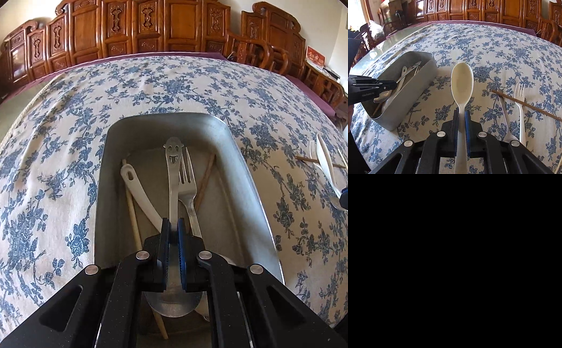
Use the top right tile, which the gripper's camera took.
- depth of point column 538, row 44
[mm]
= 360
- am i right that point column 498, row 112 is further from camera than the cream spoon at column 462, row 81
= Yes
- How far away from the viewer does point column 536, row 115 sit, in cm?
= 16.0
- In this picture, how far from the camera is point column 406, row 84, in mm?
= 188
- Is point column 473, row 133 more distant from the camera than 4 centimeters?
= Yes
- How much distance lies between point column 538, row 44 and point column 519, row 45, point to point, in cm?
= 14.0
